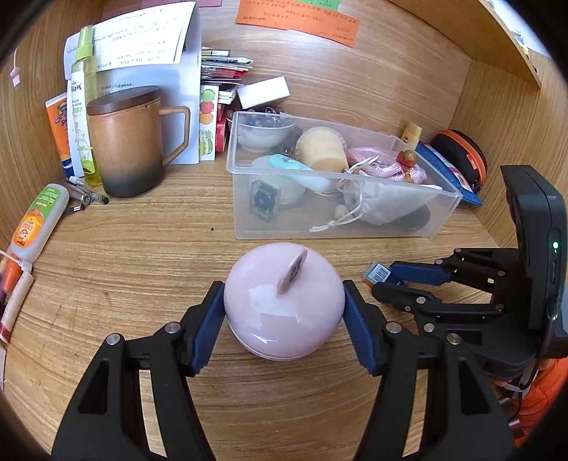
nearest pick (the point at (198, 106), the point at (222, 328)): The point at (222, 328)
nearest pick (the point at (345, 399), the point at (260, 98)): The point at (345, 399)
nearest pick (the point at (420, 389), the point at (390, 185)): The point at (420, 389)
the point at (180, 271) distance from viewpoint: 156mm
